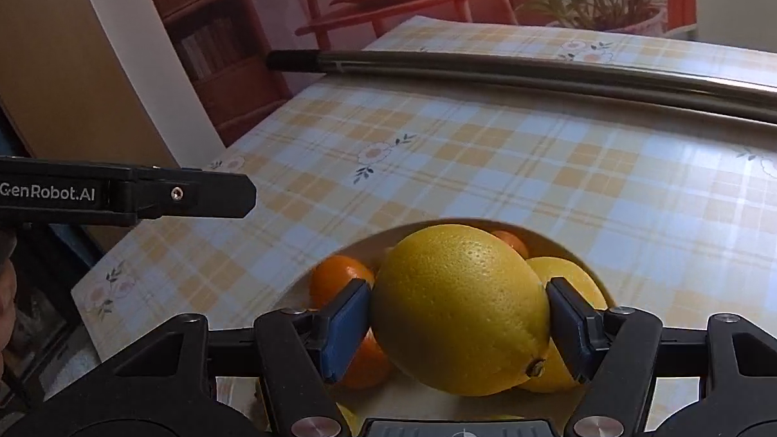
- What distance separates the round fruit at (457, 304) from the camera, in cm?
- 11.8 centimeters.
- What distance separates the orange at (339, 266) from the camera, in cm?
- 26.4 centimeters.
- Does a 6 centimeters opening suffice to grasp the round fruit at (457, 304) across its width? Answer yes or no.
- Yes.
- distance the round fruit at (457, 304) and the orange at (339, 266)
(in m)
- 0.162 meters.
